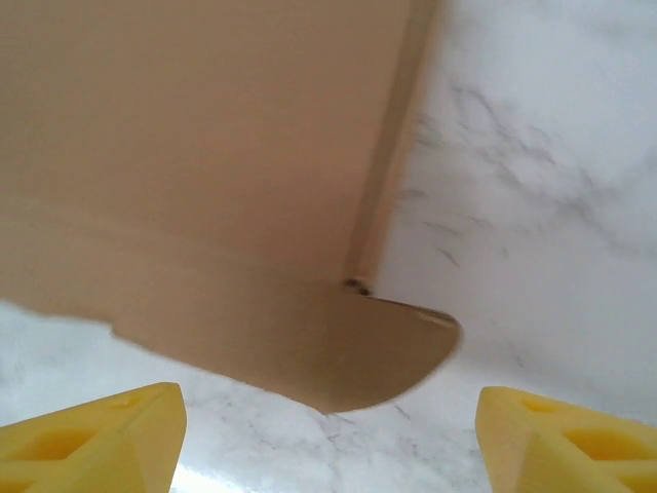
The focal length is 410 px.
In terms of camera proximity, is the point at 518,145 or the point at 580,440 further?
the point at 518,145

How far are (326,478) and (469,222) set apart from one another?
12.9 centimetres

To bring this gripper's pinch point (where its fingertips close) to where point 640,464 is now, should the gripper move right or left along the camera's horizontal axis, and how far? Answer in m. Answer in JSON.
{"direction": "right", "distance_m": 0.045}

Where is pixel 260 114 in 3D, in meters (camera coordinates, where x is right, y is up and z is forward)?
(-0.033, 0.066, 0.196)

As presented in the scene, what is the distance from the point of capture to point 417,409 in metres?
0.17

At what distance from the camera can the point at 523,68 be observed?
0.19 m

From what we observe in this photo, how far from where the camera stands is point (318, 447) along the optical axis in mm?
176

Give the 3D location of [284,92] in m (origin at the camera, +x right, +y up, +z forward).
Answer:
(-0.021, 0.077, 0.198)

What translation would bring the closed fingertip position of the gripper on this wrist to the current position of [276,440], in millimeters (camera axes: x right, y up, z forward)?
(-24, -48, 85)

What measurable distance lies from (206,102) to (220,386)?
0.14 meters

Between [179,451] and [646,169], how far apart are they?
0.21 metres

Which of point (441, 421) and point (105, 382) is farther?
point (105, 382)

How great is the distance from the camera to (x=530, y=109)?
0.19m

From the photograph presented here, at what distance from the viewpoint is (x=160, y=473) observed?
82 millimetres

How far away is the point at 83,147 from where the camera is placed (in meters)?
0.21

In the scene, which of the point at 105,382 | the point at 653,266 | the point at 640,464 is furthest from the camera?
the point at 105,382

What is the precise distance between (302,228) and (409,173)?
0.187 ft

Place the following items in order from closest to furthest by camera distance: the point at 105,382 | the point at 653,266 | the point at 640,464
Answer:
1. the point at 640,464
2. the point at 653,266
3. the point at 105,382

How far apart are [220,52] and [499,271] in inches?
6.82

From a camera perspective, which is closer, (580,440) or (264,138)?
(580,440)

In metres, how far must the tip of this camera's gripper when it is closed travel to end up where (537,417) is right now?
0.04

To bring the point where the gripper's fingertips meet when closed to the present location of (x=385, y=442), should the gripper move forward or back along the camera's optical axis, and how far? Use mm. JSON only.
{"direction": "forward", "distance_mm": 79}

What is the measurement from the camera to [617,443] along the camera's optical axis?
0.224ft

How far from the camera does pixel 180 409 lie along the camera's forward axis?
93mm

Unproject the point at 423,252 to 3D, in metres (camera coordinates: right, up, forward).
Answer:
(0.043, -0.001, 0.184)

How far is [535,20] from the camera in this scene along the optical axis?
196 mm

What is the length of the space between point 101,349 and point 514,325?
0.19 m
